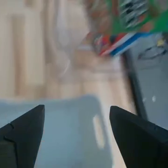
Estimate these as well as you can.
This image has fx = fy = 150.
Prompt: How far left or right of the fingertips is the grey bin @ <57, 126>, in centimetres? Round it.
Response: left 3 cm

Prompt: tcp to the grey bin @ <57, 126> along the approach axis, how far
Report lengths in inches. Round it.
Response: 7 in

